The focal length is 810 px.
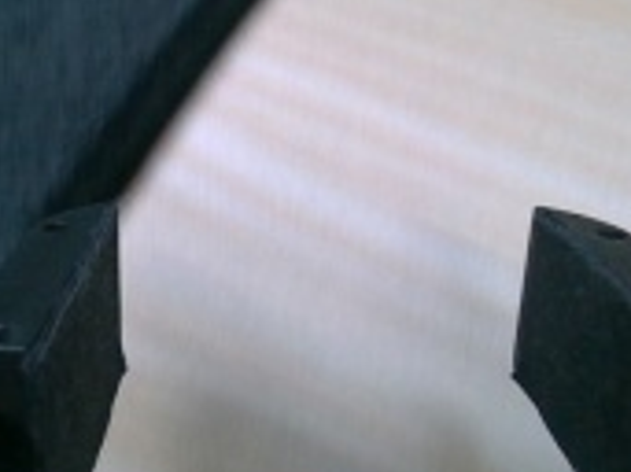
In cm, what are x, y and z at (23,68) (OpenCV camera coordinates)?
(-5.7, -3.3, 15.0)

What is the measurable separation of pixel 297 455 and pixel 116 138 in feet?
0.212

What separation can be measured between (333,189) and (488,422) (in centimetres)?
4.7

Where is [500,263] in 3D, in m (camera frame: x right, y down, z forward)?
(0.031, 0.005, 0.140)

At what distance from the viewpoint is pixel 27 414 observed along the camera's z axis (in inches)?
2.62

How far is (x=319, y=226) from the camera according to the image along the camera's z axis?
141 mm

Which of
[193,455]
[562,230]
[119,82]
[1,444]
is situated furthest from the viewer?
[119,82]

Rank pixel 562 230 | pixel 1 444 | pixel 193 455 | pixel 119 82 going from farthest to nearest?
pixel 119 82
pixel 193 455
pixel 562 230
pixel 1 444

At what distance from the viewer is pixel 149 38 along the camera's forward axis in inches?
6.09

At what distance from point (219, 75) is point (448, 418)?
76 mm

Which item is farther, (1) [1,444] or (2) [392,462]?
(2) [392,462]

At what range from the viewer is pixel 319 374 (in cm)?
12.9

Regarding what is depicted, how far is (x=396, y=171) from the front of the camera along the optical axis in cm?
14.7

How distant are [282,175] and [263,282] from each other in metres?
0.021

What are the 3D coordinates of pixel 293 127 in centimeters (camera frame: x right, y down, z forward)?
(-0.4, -2.0, 15.0)

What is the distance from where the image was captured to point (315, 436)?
0.124m

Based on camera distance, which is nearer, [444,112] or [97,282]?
[97,282]

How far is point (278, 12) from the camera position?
163 mm

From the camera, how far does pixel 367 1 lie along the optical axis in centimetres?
16.5

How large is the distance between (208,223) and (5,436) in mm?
76

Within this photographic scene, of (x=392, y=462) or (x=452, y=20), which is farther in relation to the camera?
(x=452, y=20)

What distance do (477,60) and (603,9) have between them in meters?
0.030

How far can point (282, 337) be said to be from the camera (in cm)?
13.1
